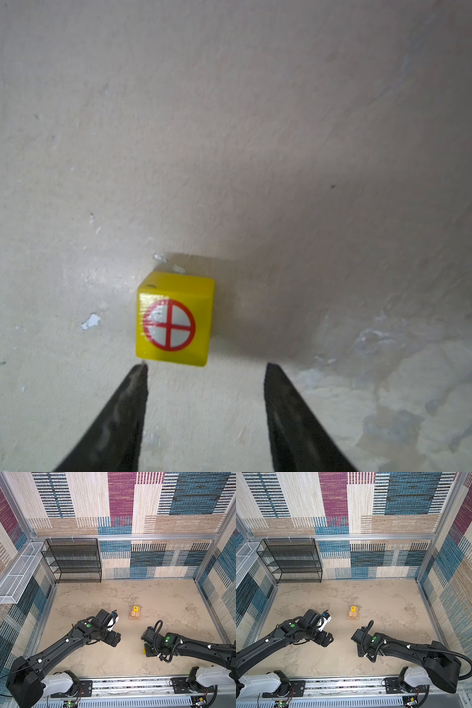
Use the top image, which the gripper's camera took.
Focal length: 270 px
end effector lateral offset to the loose yellow cube at <175, 319>: 1 centimetre left
Image-frame vertical shift to point the fingers at the loose yellow cube at <175, 319>: Up
depth of the loose yellow cube at <175, 319>: 10 centimetres
